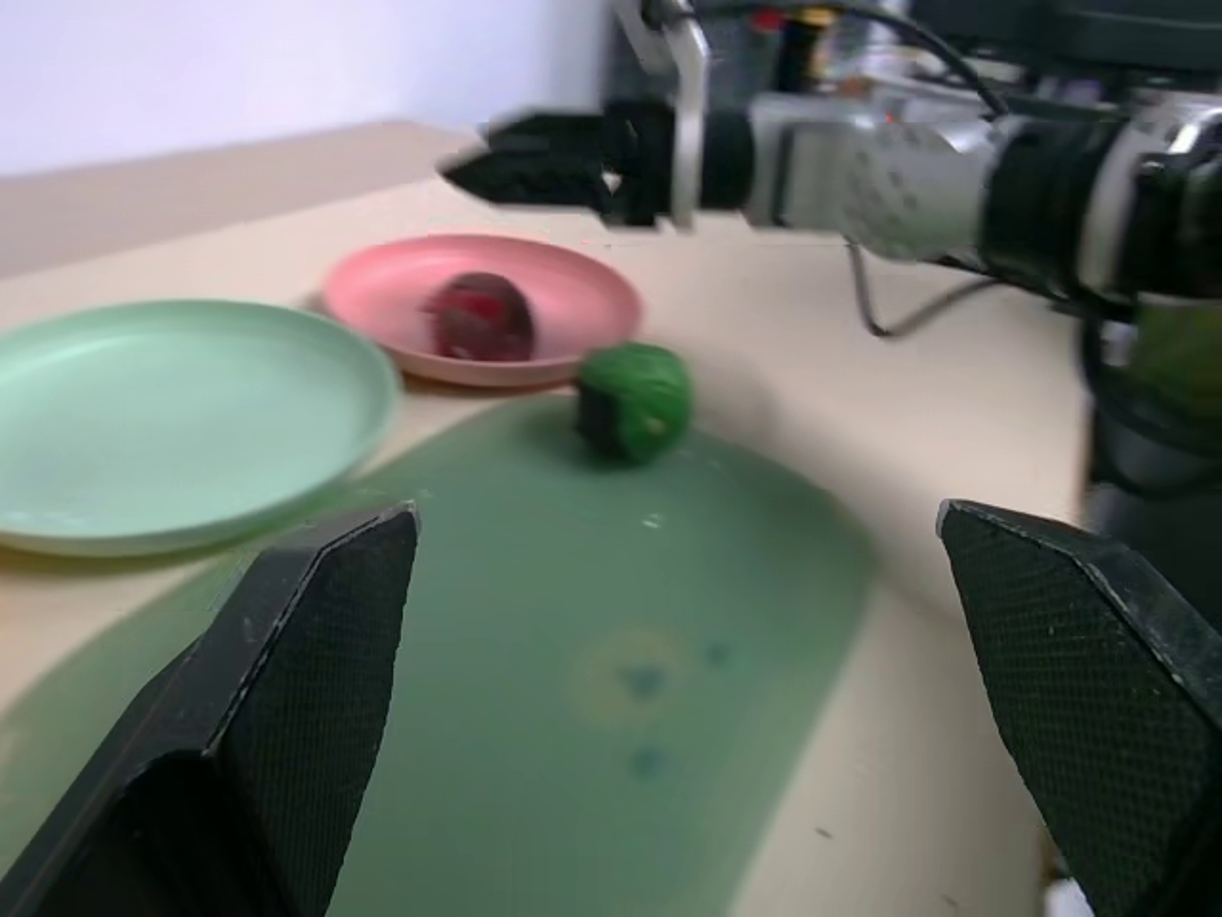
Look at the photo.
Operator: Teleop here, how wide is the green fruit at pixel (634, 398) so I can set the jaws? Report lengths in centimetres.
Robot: I'd say 5cm.
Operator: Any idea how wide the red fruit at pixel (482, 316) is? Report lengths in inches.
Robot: 2in or so.
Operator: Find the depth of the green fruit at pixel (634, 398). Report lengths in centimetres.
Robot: It's about 33cm away.
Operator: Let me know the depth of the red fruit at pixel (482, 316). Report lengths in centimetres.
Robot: I'd say 38cm.
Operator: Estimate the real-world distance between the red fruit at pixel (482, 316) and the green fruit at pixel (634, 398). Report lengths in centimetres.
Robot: That's roughly 10cm.
